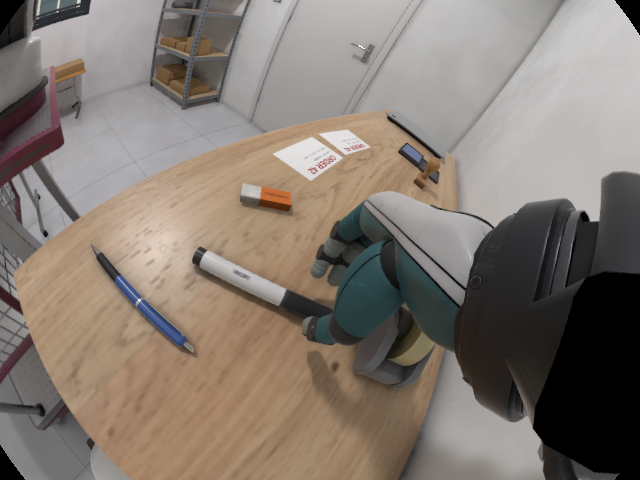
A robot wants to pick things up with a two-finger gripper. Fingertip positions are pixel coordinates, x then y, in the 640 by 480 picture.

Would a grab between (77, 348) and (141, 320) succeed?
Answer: No

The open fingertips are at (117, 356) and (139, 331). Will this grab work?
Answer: No

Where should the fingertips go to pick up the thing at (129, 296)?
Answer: [[122, 310], [145, 283]]

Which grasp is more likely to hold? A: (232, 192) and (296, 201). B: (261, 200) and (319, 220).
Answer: A

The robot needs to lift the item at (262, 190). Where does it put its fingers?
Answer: [[231, 198], [296, 203]]

